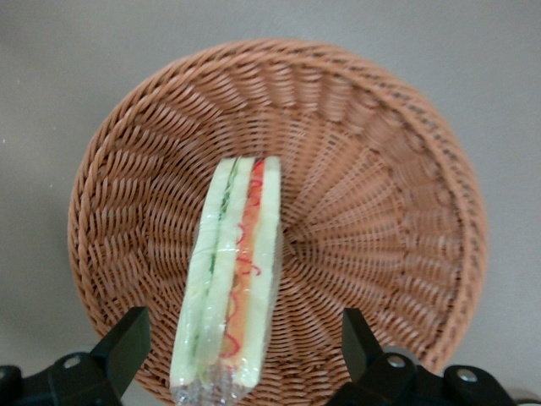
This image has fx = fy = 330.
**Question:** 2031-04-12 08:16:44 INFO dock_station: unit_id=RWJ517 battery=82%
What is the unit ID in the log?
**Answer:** It's RWJ517.

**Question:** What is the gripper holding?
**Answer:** The gripper isn't holding anything; its jaws are open.

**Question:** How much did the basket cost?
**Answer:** I can't tell the basket's price from a photo.

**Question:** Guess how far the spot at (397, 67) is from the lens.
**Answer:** Roughly 0.250m from the viewpoint.

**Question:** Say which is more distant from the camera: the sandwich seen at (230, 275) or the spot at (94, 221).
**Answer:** The spot at (94, 221) sits farther back.

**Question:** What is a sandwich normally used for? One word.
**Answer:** Eating

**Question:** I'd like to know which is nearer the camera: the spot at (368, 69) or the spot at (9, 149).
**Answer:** That's the spot at (368, 69).

